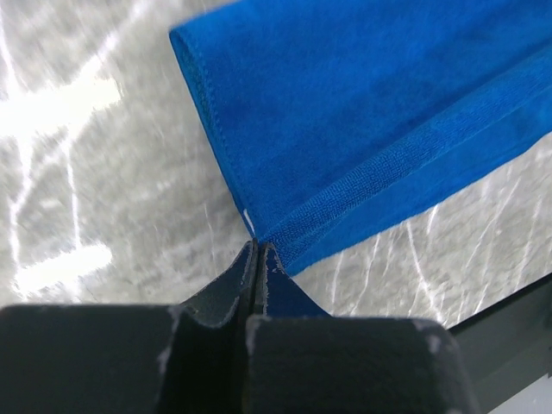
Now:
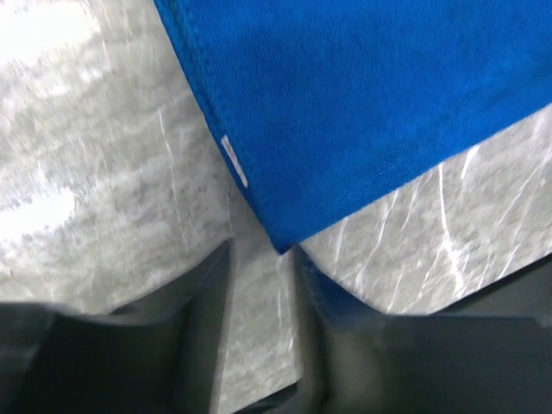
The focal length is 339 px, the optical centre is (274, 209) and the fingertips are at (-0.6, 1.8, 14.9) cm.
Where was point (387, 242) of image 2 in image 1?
[373, 286]
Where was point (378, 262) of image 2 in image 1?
[366, 302]
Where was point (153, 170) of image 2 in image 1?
[199, 242]
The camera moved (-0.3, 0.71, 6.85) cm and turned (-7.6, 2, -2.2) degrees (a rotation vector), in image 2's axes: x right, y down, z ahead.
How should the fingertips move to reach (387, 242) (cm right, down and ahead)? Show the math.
Match in image 1: (373, 286)
Lens distortion: small
With the camera's turn undone = (373, 286) rotated by (7.6, -2, 2.2) degrees = (356, 243)
Parallax in x = 356 - 387 = -31 px
Pixels from centre = 356 - 274 = 82 px
Depth = (focal length · move right - pixels from centre · move ahead) / parallax = (339 · (-0.3) - 82 · 6.85) / (-31) = (-101.7 - 561.7) / (-31) = -663.4 / (-31) = 21.4 cm
Right of the camera = (x - centre x) · depth / focal length = (387 - 274) · 21.4 / 339 = 7.1 cm
Down from the camera = (y - centre y) · depth / focal length = (242 - 209) · 21.4 / 339 = 2.1 cm
Offset = (right, down, depth) - fingertips = (7.1, 2.1, 21.4) - (-0.6, 1.8, 14.9) = (7.7, 0.3, 6.5) cm
Between the fingers? no
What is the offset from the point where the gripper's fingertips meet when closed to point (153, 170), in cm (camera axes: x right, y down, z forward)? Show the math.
Match in image 1: (199, 242)
Lens distortion: small
With the camera's turn undone = (199, 242) rotated by (7.6, -2, 2.2) degrees = (186, 194)
Parallax in x = 186 - 153 = 33 px
Pixels from centre = 186 - 274 = -88 px
Depth = (focal length · move right - pixels from centre · move ahead) / parallax = (339 · (-0.3) - (-88) · 6.85) / 33 = (-101.7 - (-602.8)) / 33 = 501.1 / 33 = 15.2 cm
Right of the camera = (x - centre x) · depth / focal length = (153 - 274) · 15.2 / 339 = -5.4 cm
Down from the camera = (y - centre y) · depth / focal length = (170 - 209) · 15.2 / 339 = -1.7 cm
Offset = (right, down, depth) - fingertips = (-5.4, -1.7, 15.2) - (-0.6, 1.8, 14.9) = (-4.8, -3.5, 0.3) cm
Between the fingers? no
